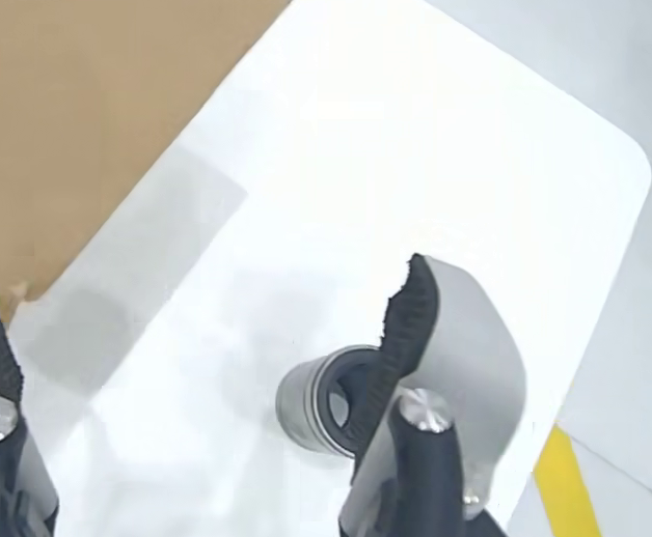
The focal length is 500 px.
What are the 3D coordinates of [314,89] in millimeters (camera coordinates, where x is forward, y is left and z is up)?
(352, 11, 123)

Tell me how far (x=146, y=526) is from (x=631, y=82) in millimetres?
1615

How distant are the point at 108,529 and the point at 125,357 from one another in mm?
91

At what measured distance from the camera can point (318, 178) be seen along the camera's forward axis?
33.2 centimetres

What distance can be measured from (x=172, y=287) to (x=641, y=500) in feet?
3.709

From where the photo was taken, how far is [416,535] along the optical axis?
0.235 feet

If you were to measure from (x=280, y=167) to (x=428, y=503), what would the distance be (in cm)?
27.4

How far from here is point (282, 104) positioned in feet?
1.119

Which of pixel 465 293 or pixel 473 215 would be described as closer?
pixel 465 293

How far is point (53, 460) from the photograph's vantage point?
0.236m

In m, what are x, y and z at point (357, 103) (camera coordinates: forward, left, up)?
(0.359, -0.019, 0.114)

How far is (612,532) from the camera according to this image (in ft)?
3.317

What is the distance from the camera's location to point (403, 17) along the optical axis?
39.5 centimetres

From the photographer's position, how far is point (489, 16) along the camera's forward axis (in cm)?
137.6

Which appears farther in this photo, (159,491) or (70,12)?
(159,491)

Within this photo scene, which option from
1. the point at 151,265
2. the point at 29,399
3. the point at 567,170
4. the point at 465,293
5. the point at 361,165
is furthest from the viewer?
the point at 567,170

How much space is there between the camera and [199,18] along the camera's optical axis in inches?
6.86

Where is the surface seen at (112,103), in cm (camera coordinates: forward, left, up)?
(15.5, 7.1, 5.5)

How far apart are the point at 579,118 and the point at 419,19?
0.142 meters

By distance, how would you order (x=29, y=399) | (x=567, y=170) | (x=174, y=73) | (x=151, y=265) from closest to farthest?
(x=174, y=73) → (x=29, y=399) → (x=151, y=265) → (x=567, y=170)

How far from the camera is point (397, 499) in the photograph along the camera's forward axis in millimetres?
76

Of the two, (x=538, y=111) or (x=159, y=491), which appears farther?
(x=538, y=111)

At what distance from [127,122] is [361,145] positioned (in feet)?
0.703
